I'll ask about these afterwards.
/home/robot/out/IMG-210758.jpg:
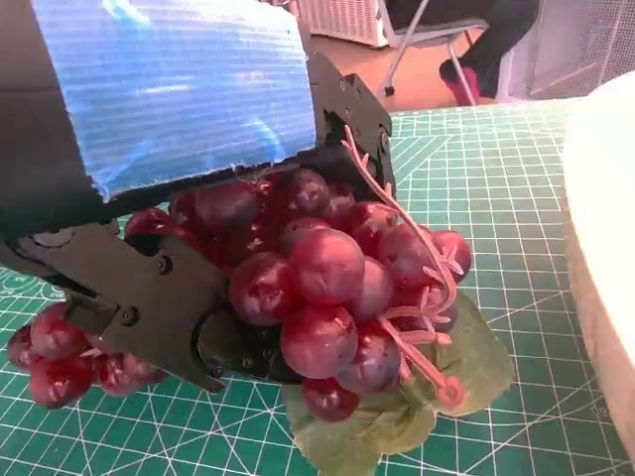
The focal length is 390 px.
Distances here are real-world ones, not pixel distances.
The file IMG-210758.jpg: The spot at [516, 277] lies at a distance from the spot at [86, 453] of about seventeen centimetres.
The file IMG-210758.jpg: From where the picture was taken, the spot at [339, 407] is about ten centimetres away.
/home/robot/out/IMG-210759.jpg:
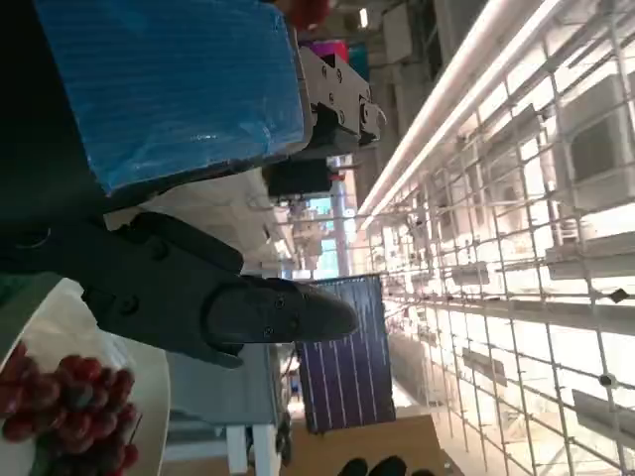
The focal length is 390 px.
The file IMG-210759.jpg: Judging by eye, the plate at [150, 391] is forty-one centimetres from the camera.
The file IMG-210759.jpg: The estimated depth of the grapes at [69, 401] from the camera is twenty-six centimetres.
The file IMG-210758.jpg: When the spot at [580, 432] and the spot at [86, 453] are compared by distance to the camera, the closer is the spot at [580, 432].
